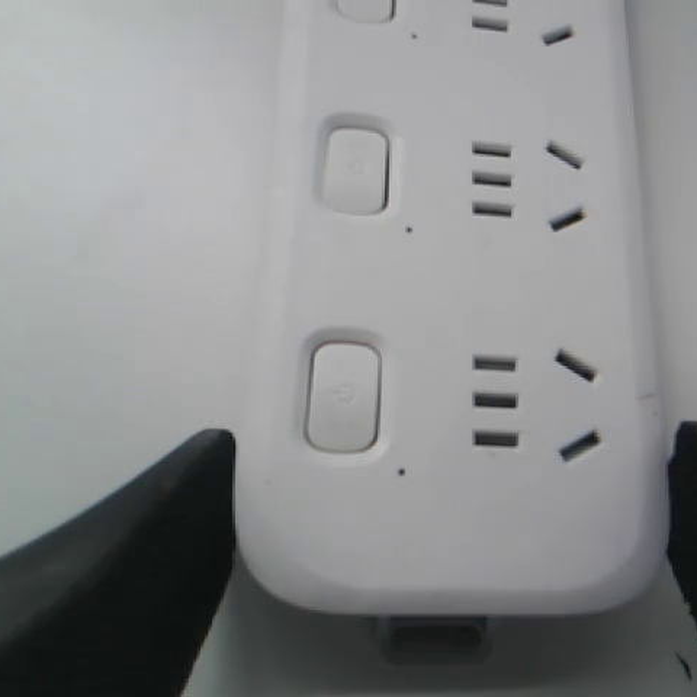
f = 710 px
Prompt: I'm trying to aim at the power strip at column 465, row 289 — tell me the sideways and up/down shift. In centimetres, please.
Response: Right by 0.2cm, then up by 3.2cm

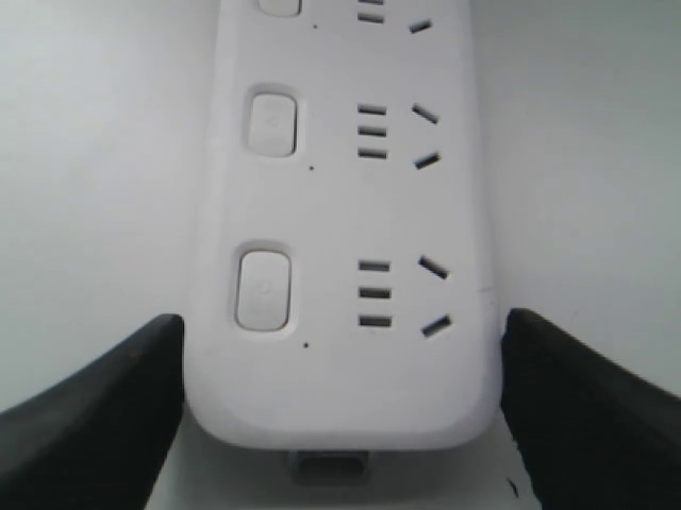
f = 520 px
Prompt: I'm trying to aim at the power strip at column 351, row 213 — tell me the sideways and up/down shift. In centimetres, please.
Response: Right by 0.1cm, then up by 3.2cm

